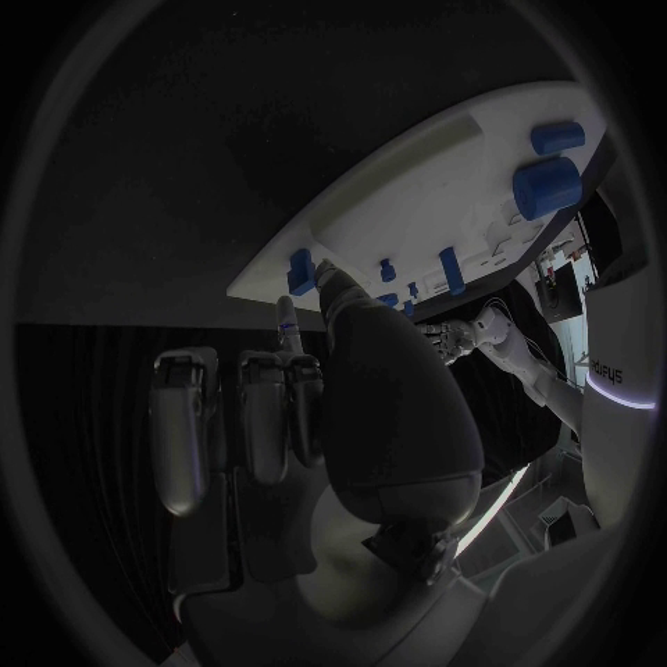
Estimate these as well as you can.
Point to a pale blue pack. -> This photo doesn't show any pale blue pack.
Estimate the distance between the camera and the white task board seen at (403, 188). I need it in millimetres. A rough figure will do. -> Roughly 85 millimetres from the viewpoint.
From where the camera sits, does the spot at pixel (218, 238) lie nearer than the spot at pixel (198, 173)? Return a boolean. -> false
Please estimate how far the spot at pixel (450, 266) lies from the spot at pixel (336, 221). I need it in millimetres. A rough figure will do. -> That's roughly 127 millimetres.
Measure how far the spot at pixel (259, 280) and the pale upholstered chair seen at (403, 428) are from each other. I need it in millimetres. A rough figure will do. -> No pale upholstered chair in view, so I can't say.
